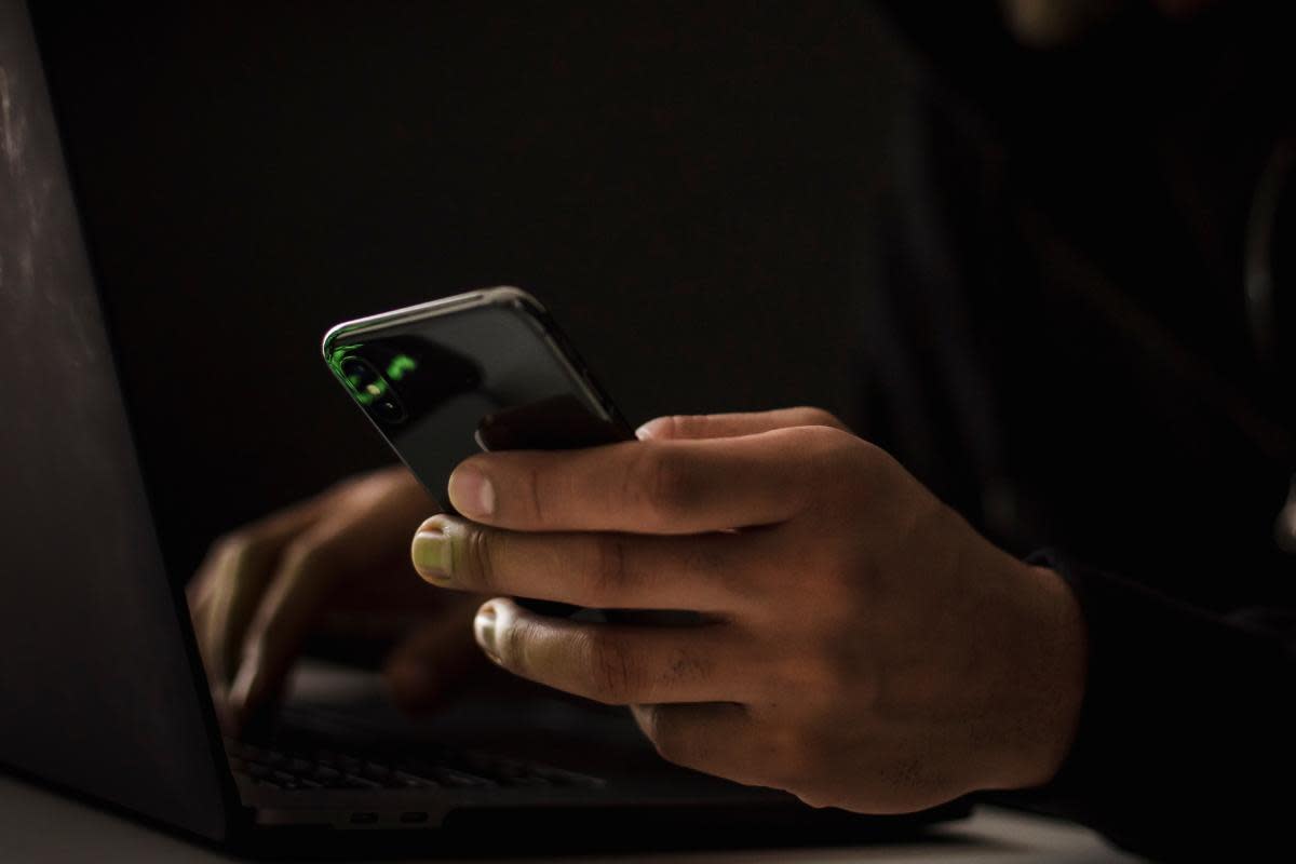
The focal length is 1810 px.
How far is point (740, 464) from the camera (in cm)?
47.1
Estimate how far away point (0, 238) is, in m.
0.46
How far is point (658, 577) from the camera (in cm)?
47.9
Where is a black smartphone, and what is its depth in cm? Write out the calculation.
Position in the image: (472, 383)
Opposite edges: (324, 345), (633, 430)
Apparent size = sqrt((633 - 324)**2 + (430 - 345)**2) = 320 px
Actual size ~ 8.2 cm
Depth = focal length * actual size / apparent size = 1810 * 8.2 / 320 = 46.4 cm
